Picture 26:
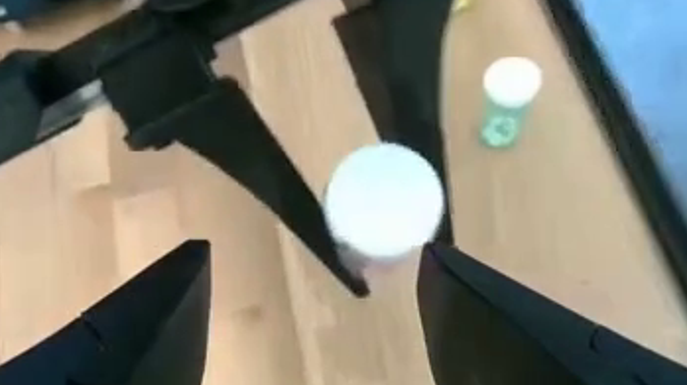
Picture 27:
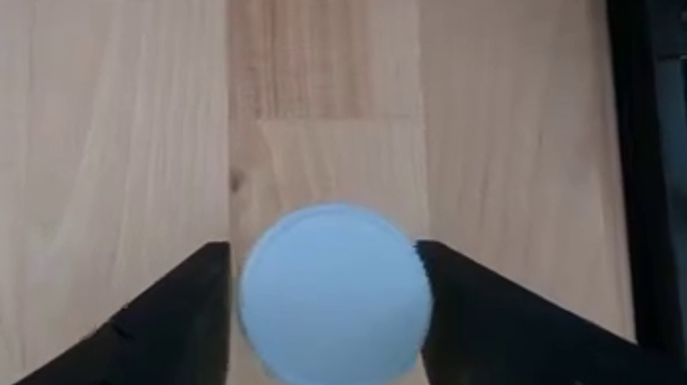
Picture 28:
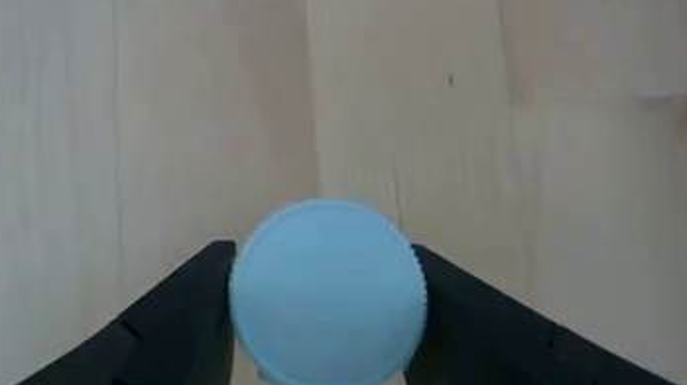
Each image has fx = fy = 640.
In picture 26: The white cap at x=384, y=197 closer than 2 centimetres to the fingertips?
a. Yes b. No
b

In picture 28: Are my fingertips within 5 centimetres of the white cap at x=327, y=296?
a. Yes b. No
a

